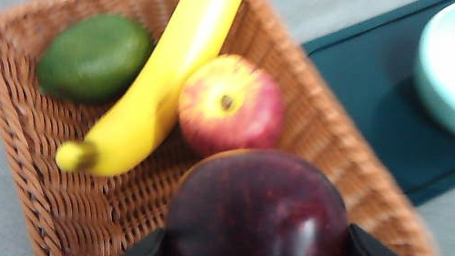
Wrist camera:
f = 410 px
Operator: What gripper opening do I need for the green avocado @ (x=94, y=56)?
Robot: About 60 mm
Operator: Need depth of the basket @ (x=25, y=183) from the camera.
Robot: About 241 mm
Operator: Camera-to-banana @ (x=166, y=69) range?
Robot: About 283 mm
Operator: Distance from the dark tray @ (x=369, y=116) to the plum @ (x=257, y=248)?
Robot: About 261 mm
